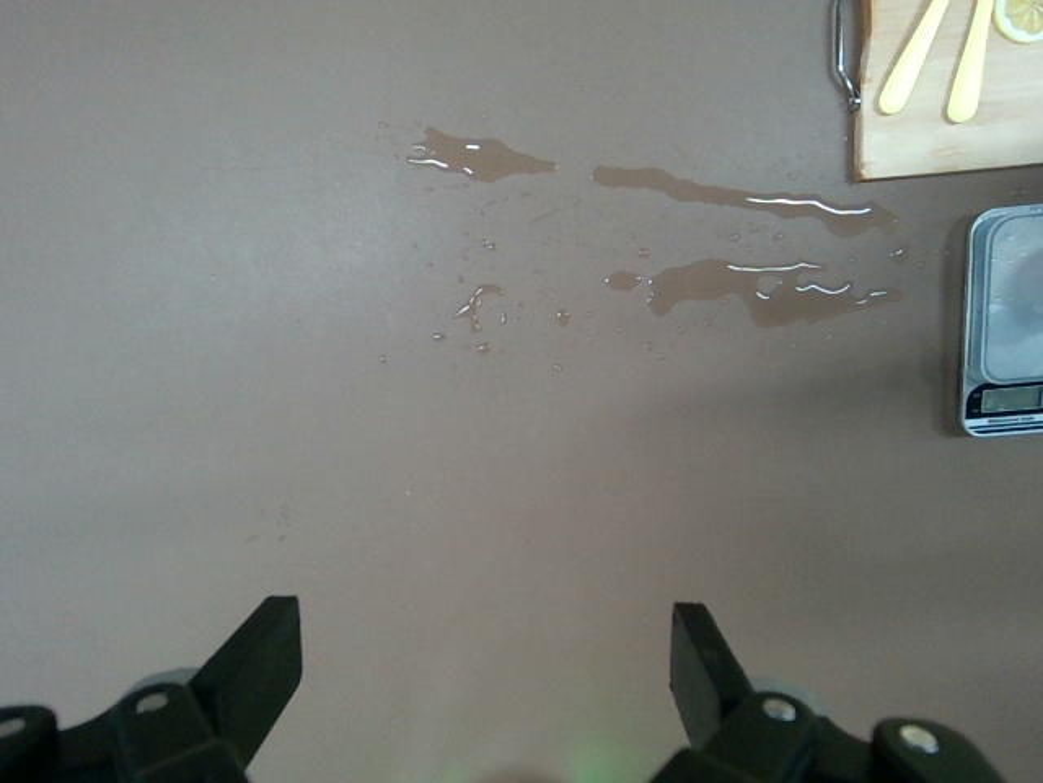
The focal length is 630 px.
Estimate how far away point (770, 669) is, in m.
0.656
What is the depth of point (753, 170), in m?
0.554
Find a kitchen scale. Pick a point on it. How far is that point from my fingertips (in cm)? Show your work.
Where the fingertips would meet: at (486, 637), depth ≈ 16.4 cm
Kitchen scale: at (1001, 400), depth ≈ 56.7 cm
Forward = object depth - fingertip depth = 56.7 - 16.4 = 40.3 cm
Right of the fingertips ≈ 44.0 cm
Down from the fingertips ≈ -6.0 cm
Straight-line distance = √(forward² + right² + down²) = √(40.3² + 44.0² + (-6.0)²) = 60.0 cm
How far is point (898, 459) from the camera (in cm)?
60.5
